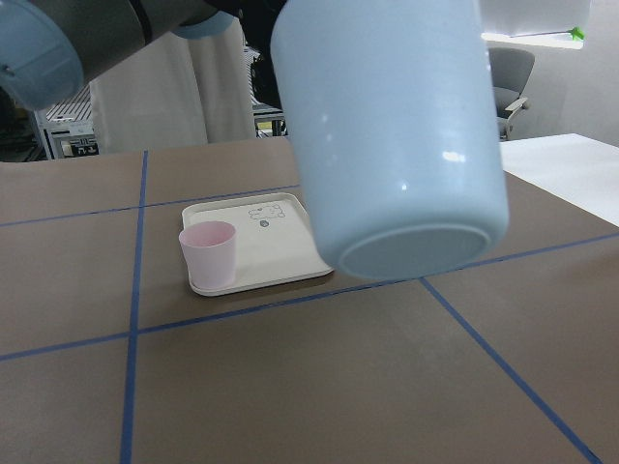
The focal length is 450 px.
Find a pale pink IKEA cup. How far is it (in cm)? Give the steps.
Location: (211, 248)
Edges: (207, 221), (207, 289)
Size in the image = 289 − 221 = 68 px
Physical size ≈ 9.7 cm
Depth = focal length × physical size / size in the image = 450 × 9.7 / 68 = 64.2 cm
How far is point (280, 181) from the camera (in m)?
1.00
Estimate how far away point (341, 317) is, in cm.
57.5
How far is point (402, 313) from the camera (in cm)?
58.0
